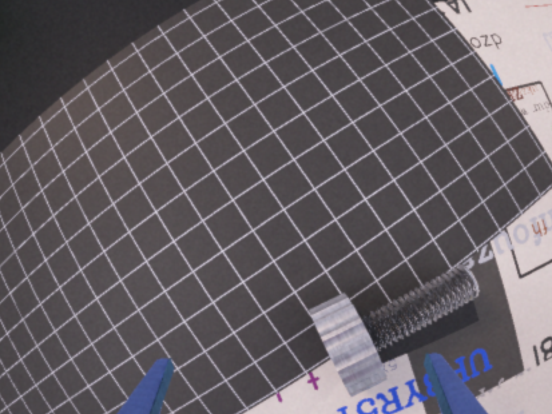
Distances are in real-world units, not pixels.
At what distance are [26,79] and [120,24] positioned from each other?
0.423 meters

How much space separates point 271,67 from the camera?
0.718 feet

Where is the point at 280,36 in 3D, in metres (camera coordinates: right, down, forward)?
(0.001, -0.107, 0.222)

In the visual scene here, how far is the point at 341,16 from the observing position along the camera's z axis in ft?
0.729

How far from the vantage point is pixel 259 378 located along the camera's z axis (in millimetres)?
195

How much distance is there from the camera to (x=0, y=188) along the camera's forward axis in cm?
21.9

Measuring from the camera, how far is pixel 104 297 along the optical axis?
0.205 meters

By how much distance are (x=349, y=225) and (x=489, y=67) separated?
0.146 metres

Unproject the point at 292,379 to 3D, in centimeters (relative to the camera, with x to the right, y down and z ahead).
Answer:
(0.8, 9.5, 19.4)

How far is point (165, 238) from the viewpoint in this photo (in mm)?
208

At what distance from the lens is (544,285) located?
0.194m

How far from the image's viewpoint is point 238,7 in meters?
0.226
